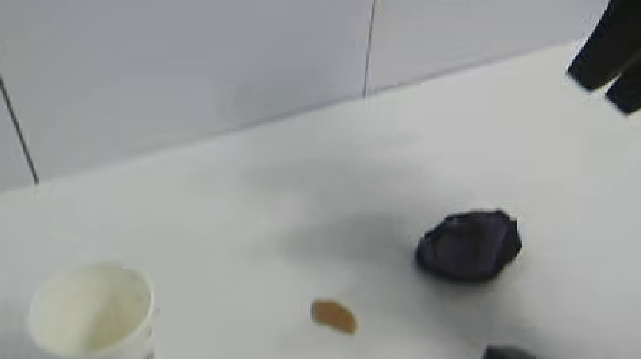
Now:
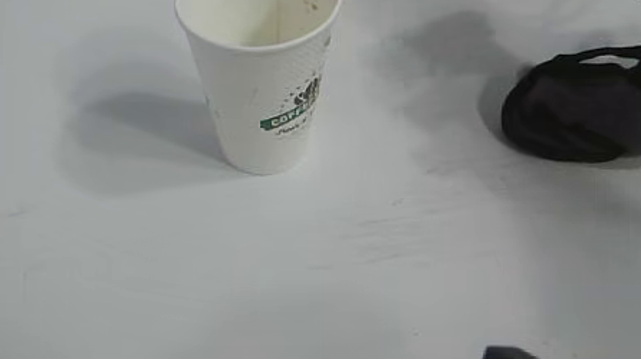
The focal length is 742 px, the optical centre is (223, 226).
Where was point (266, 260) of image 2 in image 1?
out of view
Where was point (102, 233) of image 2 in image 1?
out of view
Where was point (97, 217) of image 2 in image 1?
out of view
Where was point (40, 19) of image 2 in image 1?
out of view
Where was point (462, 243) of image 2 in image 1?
out of view
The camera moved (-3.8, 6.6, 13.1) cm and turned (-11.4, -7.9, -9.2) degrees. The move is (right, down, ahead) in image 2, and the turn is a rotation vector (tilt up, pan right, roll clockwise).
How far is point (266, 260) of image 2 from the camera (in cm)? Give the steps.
Same point in image 1: out of view, so can't triangulate
Depth by eye ~ 43.9 cm
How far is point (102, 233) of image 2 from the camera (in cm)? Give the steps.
Same point in image 1: out of view, so can't triangulate
Depth by eye ~ 46.1 cm
